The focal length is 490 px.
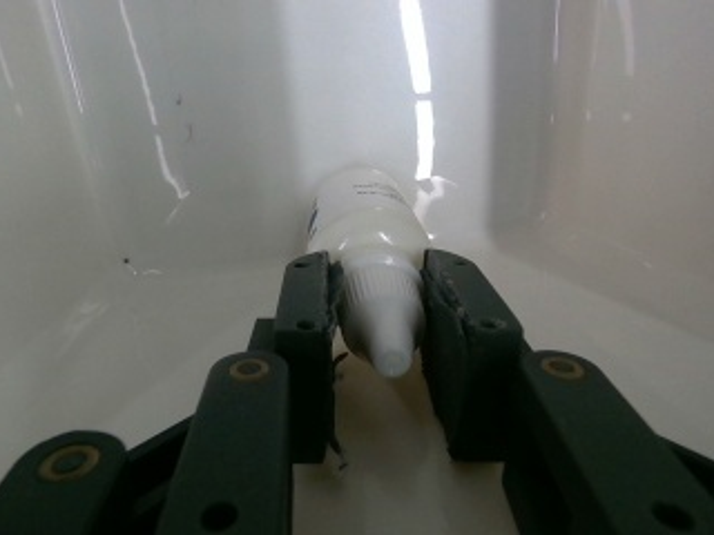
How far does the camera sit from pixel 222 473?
52 mm

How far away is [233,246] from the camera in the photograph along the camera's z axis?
0.534 ft

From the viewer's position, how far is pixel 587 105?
0.154 m

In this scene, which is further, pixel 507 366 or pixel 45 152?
pixel 45 152

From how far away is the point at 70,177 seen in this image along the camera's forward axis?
0.147 metres

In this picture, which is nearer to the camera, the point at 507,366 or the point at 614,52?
the point at 507,366

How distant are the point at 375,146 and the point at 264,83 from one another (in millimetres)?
40

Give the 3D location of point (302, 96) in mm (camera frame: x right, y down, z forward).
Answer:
(-17, -53, 150)

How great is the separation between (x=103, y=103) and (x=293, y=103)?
0.189ft

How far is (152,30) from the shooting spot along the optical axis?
139 millimetres

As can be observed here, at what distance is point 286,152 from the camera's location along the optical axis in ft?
0.509

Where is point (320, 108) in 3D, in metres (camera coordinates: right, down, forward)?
(-0.012, -0.050, 0.152)

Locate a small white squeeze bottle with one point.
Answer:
(369, 239)

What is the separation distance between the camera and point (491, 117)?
15.9 centimetres

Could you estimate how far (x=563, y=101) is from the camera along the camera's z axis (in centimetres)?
15.7

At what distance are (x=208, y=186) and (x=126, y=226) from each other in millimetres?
31

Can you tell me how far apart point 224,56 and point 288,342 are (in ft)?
0.346
